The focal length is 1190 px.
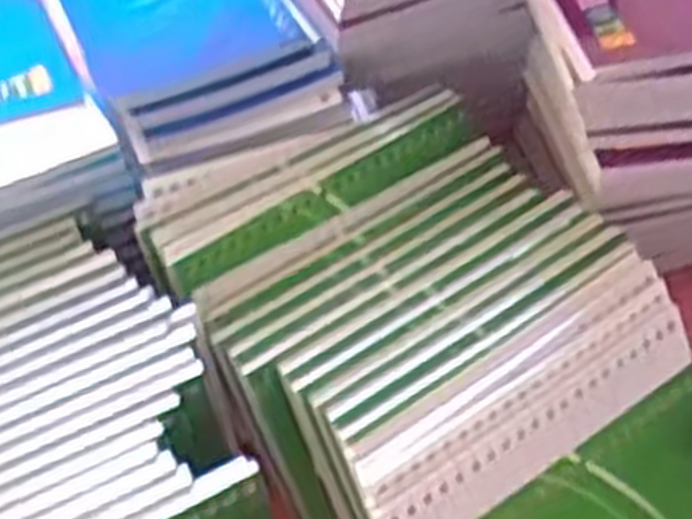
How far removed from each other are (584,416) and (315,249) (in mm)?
110

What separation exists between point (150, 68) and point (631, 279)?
7.46 inches

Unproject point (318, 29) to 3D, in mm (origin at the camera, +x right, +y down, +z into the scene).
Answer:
(-11, -89, 456)

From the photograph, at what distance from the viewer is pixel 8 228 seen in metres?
0.41

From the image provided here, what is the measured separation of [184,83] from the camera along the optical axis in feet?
1.43

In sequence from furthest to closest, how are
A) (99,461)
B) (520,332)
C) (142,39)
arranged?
(142,39) > (520,332) > (99,461)

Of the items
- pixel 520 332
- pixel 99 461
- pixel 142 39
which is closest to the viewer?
pixel 99 461

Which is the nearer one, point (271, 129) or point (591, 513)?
point (591, 513)

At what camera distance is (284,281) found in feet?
1.37

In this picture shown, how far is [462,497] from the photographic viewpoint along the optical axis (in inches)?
14.90

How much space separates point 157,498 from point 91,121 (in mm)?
146

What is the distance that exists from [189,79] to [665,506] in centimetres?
22.5

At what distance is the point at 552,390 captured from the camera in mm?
394

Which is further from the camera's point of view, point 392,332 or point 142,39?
point 142,39

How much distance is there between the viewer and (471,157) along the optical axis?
448 millimetres

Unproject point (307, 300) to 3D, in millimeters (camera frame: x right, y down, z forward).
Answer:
(-13, 14, 413)

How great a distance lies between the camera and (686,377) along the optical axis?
41.6 cm

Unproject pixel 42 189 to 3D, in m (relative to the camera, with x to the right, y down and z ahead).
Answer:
(-0.107, -0.025, 0.420)

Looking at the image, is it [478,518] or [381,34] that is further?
[381,34]

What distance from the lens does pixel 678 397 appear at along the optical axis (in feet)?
1.36

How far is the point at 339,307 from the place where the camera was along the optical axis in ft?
1.34

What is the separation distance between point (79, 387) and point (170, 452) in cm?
4.0

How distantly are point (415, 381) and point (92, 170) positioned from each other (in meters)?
0.14
